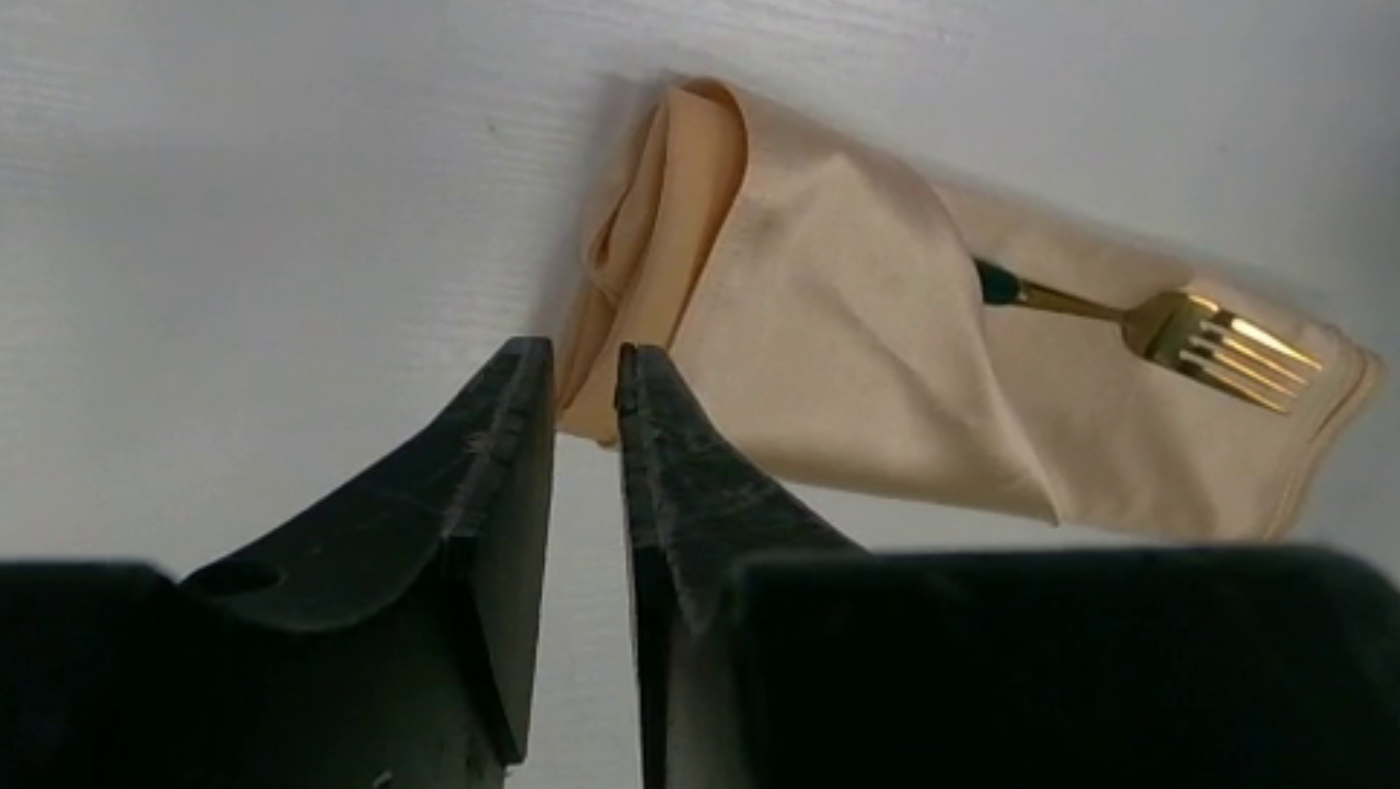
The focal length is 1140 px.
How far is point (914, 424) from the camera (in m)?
0.29
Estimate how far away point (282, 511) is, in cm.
26.8
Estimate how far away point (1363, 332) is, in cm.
38.2
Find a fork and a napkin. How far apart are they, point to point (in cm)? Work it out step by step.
Fork: at (1195, 337), depth ≈ 32.6 cm
Napkin: at (798, 265), depth ≈ 26.6 cm
Gap in the image plane ≈ 12.6 cm
Depth gap = 32.6 − 26.6 = 6.0 cm
Distance = √(gap in the image plane² + depth gap²) = √(12.6² + 6.0²) = 14.0 cm
